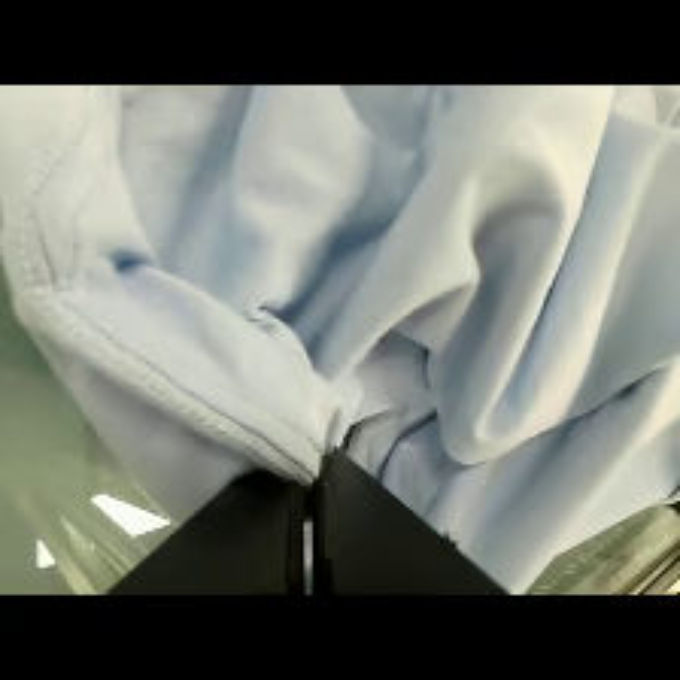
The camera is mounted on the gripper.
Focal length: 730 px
**At what distance from the camera does pixel (37,472) appear?
1. 49 mm 2. 25 mm 3. 182 mm 4. 94 mm**
3.

**Is the separation between pixel (25,541) and the camera under 90 mm?
1. No 2. Yes**
1.

**Work out which of pixel (31,566) and pixel (584,557) is closer to the camera.
1. pixel (31,566) 2. pixel (584,557)**
1.

**What depth would a depth sensor at the camera report for pixel (44,520)?
1. 187 mm 2. 407 mm 3. 86 mm 4. 883 mm**
1.

**Say how far pixel (37,472) is from pixel (31,566).
1. 7 mm 2. 27 mm 3. 4 mm 4. 14 mm**
2.

**What's the distance to pixel (34,374) from the camera position?
1. 173 mm 2. 90 mm 3. 46 mm 4. 336 mm**
1.

**Find the distance between pixel (19,347) and the camera.
1. 239 mm 2. 169 mm**
2.

